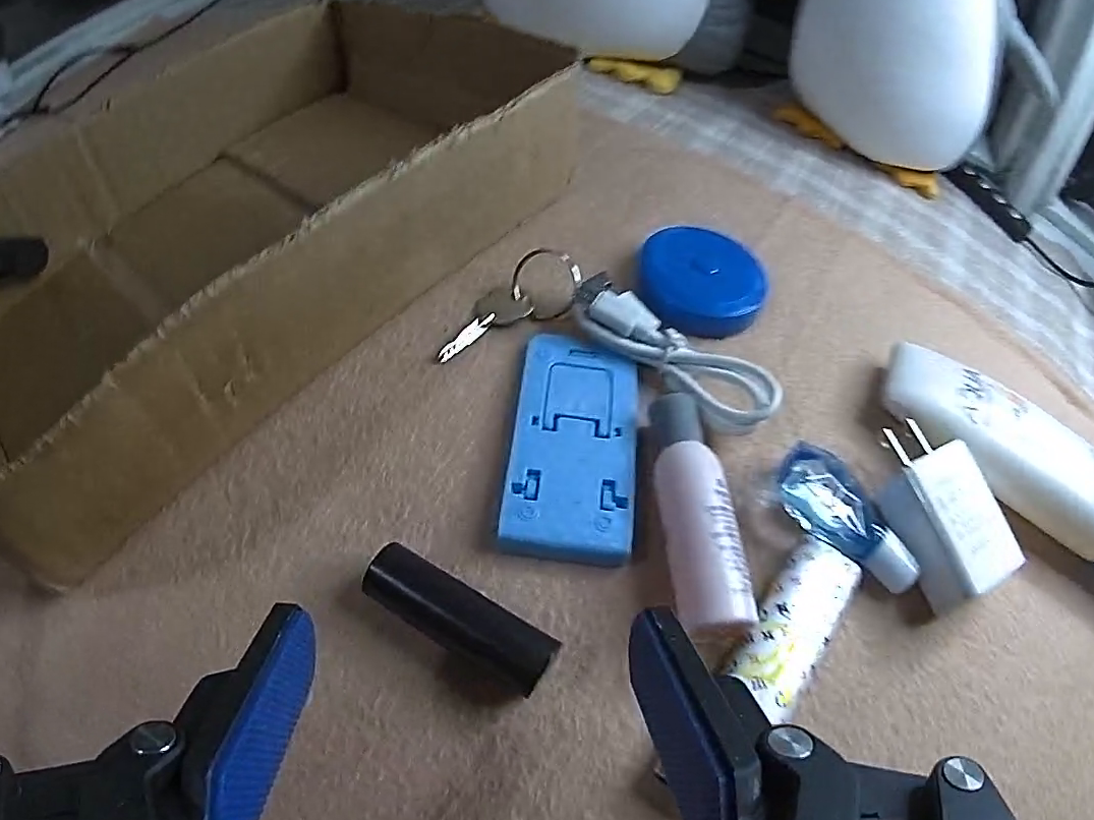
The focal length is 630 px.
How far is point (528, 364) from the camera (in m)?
0.20
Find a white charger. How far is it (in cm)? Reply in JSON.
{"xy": [956, 531], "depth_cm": 14.4}
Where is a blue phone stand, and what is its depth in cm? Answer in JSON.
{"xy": [569, 460], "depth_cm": 18.0}
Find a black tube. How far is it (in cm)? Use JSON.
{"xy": [462, 635], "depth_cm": 14.9}
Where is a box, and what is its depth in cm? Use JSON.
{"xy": [284, 317], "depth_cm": 16.8}
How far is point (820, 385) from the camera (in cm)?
19.9
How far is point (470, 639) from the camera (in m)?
0.15
